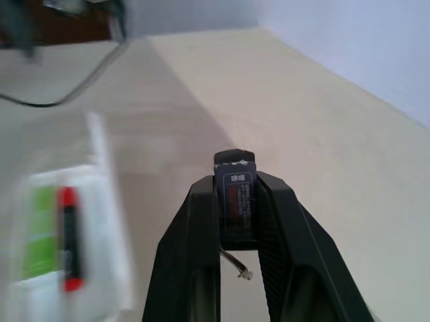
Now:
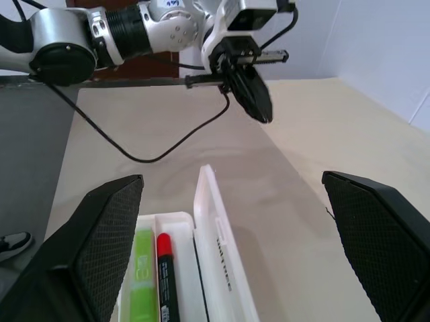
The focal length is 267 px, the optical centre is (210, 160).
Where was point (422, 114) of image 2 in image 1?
[331, 56]
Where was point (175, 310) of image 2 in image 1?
[76, 254]
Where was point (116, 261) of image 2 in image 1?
on the gripper
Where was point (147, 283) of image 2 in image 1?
[49, 234]
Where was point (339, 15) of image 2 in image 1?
out of view
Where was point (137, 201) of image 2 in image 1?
on the gripper
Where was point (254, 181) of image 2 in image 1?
[167, 129]
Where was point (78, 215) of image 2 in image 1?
on the gripper
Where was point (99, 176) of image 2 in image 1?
out of view
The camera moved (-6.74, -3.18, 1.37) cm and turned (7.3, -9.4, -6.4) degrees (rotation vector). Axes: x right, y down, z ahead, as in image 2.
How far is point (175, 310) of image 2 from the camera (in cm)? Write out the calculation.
In image 1: (76, 254)
Lens distortion: small
Without the rotation = (76, 254) rotated by (-7.3, 9.4, 6.4) degrees = (111, 273)
Disparity in x = 111 − 175 = -64 px
Pixels from centre = 111 − 210 = -99 px
Depth = (focal length × move right − pixels from centre × move ahead) / disparity = (267 × (-6.74) − (-99) × 1.37) / (-64) = (-1799.58 − (-135.63)) / (-64) = -1663.95 / (-64) = 26.0 cm
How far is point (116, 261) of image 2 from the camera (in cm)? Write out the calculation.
In image 1: it moves with the camera, so can't triangulate
Estimated depth ≈ 7.4 cm
